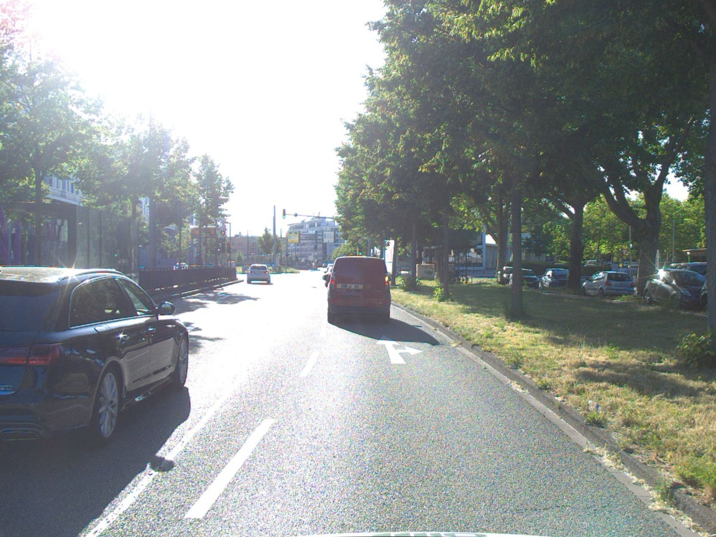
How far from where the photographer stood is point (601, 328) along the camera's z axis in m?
16.3

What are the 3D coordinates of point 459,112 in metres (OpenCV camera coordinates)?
(2.48, -3.63, 17.61)

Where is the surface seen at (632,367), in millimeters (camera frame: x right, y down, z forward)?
(3875, 1333, 10048)

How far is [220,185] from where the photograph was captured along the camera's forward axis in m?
47.6

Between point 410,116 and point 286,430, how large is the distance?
1239 cm

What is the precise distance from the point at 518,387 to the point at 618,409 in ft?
8.12

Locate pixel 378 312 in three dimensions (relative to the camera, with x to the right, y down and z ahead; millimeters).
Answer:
(543, 1099, 19163)

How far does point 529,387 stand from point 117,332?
5438 millimetres

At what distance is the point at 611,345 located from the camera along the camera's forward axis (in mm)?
12783

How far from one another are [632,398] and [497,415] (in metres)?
1.46

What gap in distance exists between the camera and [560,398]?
27.4ft

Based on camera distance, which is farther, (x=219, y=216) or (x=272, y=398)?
(x=219, y=216)

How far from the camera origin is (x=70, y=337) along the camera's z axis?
5.72 metres

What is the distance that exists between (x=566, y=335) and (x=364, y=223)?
3440 centimetres

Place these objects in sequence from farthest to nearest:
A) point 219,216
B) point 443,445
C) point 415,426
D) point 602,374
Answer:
point 219,216 → point 602,374 → point 415,426 → point 443,445

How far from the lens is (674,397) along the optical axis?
311 inches

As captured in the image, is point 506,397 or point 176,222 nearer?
point 506,397

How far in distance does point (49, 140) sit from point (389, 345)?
32.2 ft

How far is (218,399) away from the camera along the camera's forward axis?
874cm

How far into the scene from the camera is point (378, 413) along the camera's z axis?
26.4 ft

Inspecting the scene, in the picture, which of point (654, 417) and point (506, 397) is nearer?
point (654, 417)

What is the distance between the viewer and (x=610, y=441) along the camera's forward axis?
629 cm

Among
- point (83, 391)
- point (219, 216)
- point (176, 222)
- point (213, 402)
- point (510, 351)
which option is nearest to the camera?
point (83, 391)
